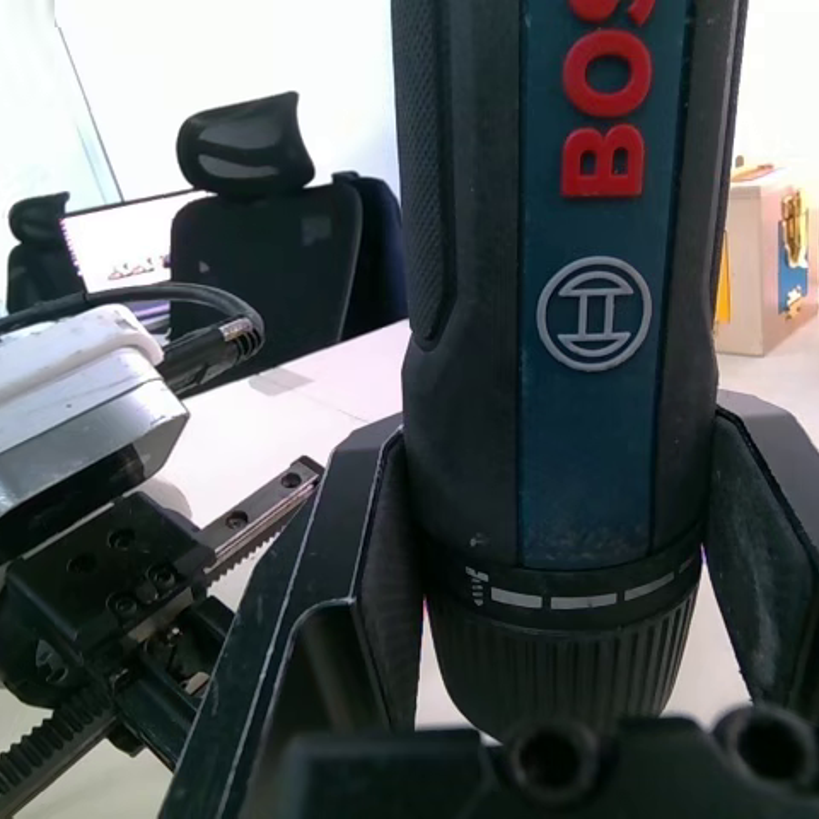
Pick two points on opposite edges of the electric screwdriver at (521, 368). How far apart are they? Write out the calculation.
True size ~ 3.5 cm
Endpoints: (405, 368), (715, 368)
Size in the image = 715 - 405 = 310 px
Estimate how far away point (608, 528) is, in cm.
7.7
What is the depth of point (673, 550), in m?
0.081
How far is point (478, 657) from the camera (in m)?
0.090
